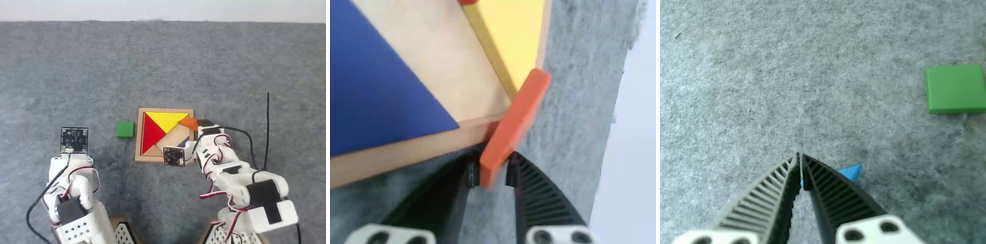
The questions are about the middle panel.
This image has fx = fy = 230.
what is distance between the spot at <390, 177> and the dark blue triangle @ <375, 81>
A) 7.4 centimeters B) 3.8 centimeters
B) 3.8 centimeters
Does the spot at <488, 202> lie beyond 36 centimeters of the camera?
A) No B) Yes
A) No
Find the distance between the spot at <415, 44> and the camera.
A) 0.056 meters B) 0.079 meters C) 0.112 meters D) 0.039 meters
B) 0.079 meters
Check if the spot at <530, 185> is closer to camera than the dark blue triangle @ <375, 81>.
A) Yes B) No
B) No
